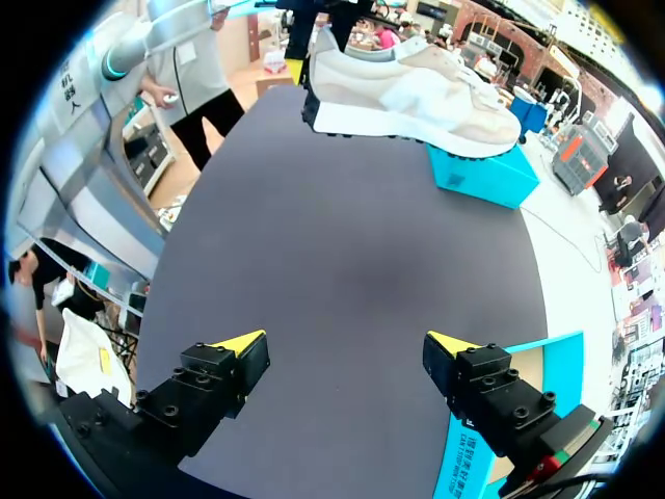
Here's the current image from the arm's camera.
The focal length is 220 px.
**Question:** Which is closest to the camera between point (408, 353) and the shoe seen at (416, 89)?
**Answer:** Should be the shoe seen at (416, 89).

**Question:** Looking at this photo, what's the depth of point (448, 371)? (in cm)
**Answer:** That's 7.9 centimeters.

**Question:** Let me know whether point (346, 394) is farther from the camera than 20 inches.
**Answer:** No

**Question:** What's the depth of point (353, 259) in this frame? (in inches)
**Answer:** It's about 16.2 inches away.

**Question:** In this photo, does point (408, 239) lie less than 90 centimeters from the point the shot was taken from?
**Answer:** Yes

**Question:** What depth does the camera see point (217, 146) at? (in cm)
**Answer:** Maybe 157.0 centimeters.

